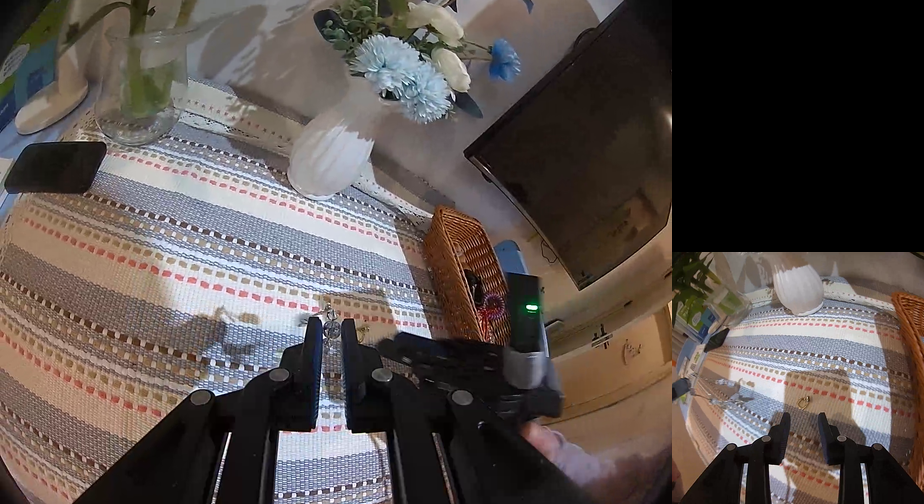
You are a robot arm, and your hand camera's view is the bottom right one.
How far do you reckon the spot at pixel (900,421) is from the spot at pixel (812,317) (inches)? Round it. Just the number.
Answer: 9
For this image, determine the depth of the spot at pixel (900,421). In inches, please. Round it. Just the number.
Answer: 4
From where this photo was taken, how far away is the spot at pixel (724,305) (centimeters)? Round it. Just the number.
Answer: 26
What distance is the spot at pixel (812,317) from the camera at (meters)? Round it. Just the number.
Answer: 0.22
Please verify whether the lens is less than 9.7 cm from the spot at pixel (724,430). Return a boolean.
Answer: False
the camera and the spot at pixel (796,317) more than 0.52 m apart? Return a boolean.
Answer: False
